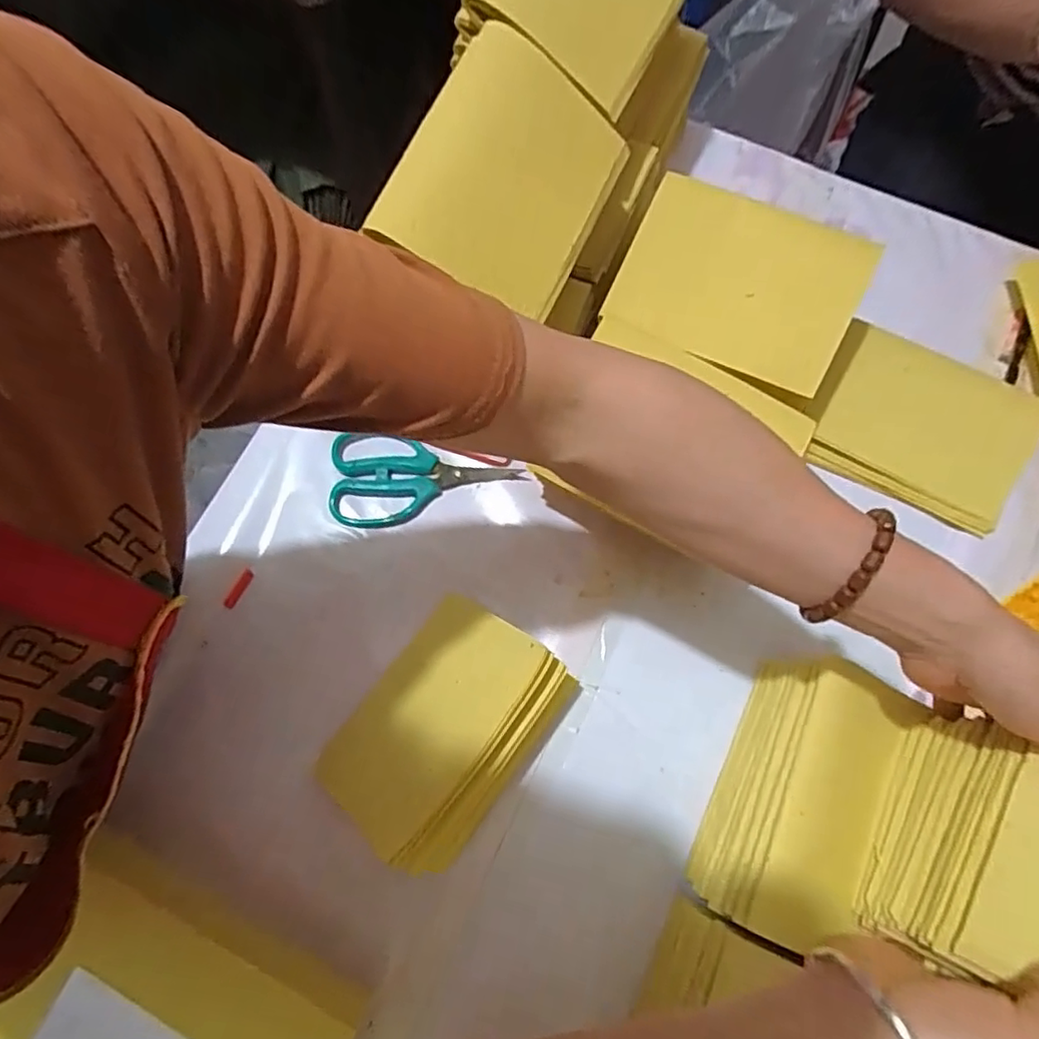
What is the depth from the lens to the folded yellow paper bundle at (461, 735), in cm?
42.1
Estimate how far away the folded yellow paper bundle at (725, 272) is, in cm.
44.5
